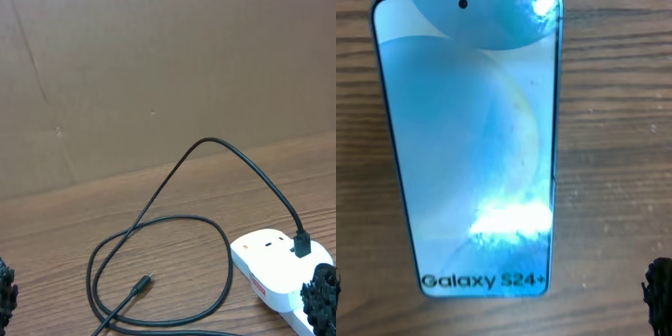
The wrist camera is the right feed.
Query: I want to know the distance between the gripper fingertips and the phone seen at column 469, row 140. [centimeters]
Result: 6.2 cm
